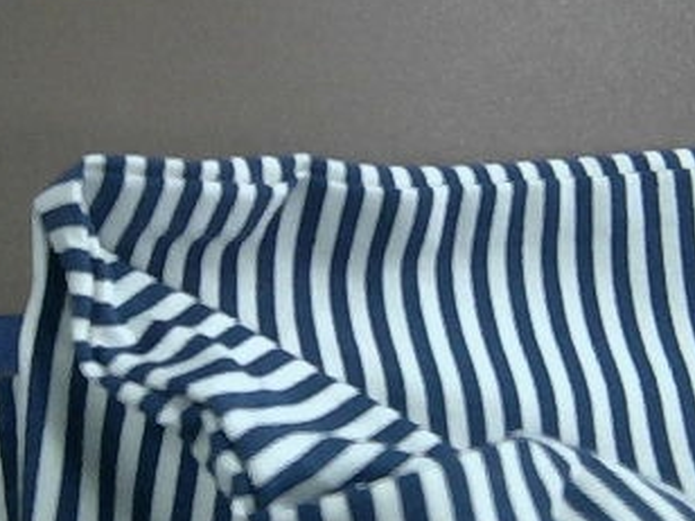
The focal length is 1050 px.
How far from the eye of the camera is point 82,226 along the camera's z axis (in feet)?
0.559

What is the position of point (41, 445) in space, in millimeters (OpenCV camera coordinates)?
(-49, 30, 167)

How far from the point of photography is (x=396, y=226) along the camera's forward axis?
18.5cm

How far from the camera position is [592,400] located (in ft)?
0.599

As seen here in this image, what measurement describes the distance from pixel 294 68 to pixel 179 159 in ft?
0.092

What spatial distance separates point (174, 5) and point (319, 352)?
2.84 inches

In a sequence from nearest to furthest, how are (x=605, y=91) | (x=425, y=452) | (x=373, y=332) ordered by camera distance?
(x=425, y=452)
(x=373, y=332)
(x=605, y=91)

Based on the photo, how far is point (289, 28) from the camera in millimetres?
198

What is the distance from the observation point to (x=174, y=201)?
0.586 ft

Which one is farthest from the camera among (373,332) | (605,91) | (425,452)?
(605,91)

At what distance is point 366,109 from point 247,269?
3.9cm

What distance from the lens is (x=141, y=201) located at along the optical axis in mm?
177

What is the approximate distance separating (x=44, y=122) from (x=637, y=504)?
0.118 m

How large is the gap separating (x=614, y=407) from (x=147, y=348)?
0.261ft

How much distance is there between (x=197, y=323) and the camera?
0.560 feet

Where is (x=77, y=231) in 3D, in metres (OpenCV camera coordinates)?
(-0.044, -0.005, 0.170)

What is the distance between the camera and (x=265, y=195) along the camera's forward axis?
18.1 cm

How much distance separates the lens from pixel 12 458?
168mm

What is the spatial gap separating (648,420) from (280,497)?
2.73 inches

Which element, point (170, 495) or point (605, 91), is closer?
point (170, 495)

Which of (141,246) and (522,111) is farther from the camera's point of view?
(522,111)

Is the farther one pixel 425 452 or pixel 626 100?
pixel 626 100

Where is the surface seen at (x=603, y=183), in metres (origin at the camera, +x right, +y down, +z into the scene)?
(0.046, -0.014, 0.192)
